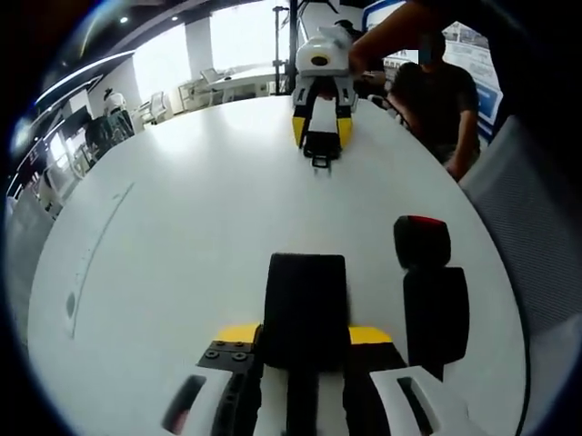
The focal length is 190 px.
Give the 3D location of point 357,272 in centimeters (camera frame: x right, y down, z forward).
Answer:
(4.7, 3.3, 14.7)

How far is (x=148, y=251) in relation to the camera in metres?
0.159

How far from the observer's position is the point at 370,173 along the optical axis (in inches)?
9.04

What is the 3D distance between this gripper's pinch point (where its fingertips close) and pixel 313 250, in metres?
0.062

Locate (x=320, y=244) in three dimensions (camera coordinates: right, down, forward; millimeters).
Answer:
(18, 11, 163)

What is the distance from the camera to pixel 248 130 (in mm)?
326

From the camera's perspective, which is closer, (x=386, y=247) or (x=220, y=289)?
(x=220, y=289)

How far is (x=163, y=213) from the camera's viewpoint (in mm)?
192

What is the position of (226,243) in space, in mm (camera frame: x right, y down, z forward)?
(-65, 11, 165)

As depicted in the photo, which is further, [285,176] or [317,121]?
[317,121]

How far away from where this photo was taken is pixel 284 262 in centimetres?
11.5

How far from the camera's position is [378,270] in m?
0.147

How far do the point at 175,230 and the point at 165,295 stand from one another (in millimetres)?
74

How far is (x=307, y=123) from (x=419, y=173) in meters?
0.184

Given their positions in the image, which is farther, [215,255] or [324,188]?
[324,188]

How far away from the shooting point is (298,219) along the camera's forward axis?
0.181 m

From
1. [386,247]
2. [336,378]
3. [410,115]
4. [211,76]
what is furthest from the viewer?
[211,76]

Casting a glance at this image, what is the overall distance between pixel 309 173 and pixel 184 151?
0.253 meters

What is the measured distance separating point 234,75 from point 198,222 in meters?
2.545

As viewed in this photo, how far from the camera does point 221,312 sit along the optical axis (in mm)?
127

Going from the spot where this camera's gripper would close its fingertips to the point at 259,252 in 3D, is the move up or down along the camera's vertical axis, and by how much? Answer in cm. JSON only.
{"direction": "up", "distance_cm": 4.0}

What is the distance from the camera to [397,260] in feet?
0.498

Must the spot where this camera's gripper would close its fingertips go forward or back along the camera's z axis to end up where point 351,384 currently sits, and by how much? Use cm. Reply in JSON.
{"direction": "back", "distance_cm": 6.4}

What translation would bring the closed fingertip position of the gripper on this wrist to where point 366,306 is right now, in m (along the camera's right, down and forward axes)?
(0.046, -0.003, 0.014)

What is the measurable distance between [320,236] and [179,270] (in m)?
0.132

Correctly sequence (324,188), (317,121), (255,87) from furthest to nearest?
(255,87), (317,121), (324,188)

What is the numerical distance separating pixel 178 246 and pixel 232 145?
199mm
